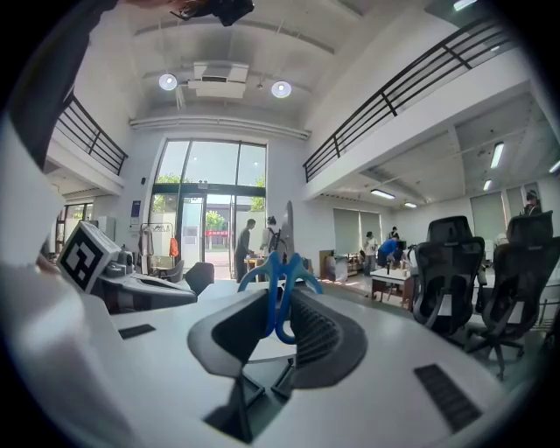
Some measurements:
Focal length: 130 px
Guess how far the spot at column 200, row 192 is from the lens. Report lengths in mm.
3487mm
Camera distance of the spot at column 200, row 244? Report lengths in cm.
341.5cm
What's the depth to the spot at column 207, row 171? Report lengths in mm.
3639mm
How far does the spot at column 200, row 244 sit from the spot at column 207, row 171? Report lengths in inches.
89.1in
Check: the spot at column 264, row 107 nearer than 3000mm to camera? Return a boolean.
False
